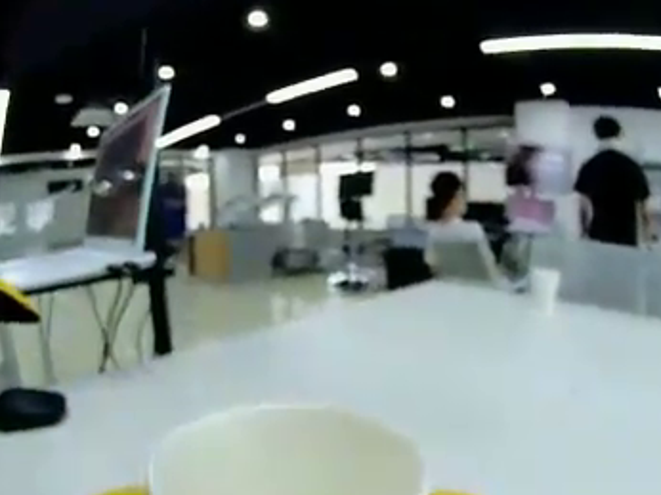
Question: So which is further, the spot at <430, 312> or the dark mouse at pixel <27, 408>?
Answer: The spot at <430, 312> is more distant.

Question: Guess how far the spot at <239, 287> is from the lens. (Unit: meters) Roughly is fine.
Answer: 5.8 m or so.

Question: need distance the dark mouse at pixel <27, 408> to the laptop at pixel <111, 201>
(Unit: meters) Roughly is fine.
Answer: Looks like 0.4 m.

Question: Relative to the spot at <312, 75>, how far back does the spot at <260, 257> sit in meters? Roughly is fine.
Answer: Around 1.0 m, I think.

